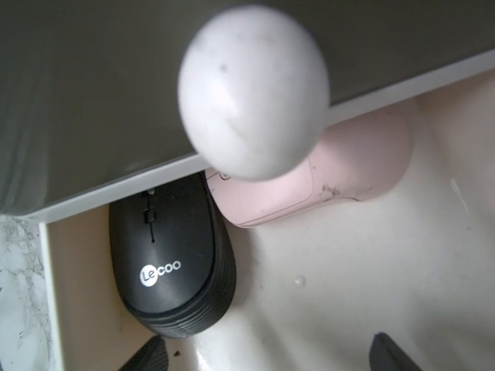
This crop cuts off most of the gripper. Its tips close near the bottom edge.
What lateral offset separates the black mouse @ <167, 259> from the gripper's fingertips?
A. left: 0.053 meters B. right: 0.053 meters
A
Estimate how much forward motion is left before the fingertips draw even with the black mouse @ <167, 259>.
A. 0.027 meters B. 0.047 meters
B
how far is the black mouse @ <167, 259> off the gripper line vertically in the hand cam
Up: 0.007 meters.
